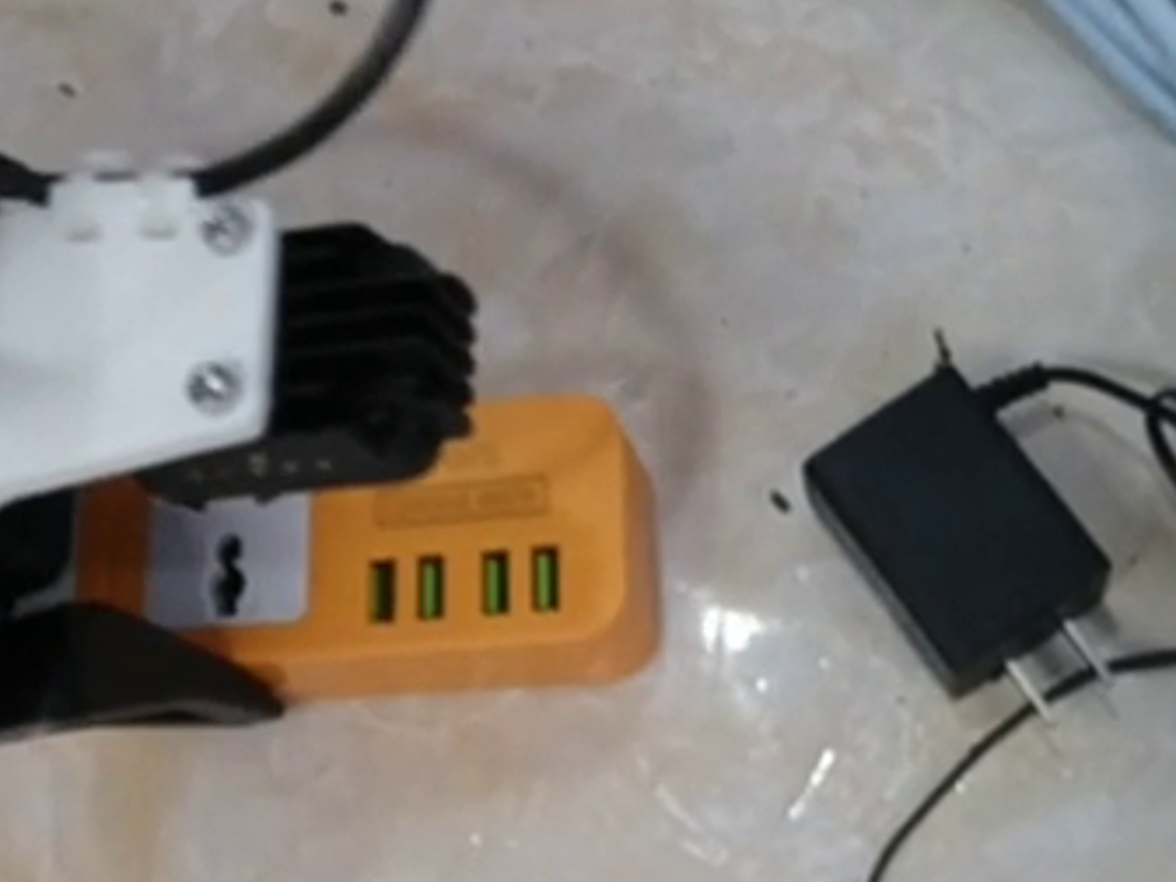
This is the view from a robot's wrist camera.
[request] Compared with the spot now at the image centre, does the black adapter plug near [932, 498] slip out of the picture later or earlier when the camera turns left?
[reply] earlier
[request] Which side of the frame, right or left, is free of the black adapter plug?
[reply] left
